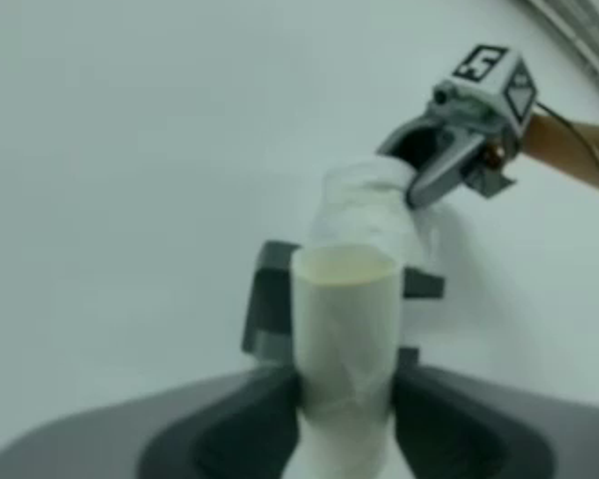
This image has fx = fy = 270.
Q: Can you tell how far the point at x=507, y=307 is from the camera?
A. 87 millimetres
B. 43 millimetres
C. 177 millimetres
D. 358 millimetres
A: D
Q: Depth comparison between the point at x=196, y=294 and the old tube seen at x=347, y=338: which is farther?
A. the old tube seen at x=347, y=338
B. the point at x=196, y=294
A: B
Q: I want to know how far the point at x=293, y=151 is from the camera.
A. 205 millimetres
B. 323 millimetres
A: B
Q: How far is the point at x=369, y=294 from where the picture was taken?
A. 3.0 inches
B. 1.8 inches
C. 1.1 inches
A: A
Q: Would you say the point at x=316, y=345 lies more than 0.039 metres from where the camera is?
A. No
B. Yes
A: B
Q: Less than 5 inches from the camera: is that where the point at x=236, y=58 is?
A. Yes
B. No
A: B
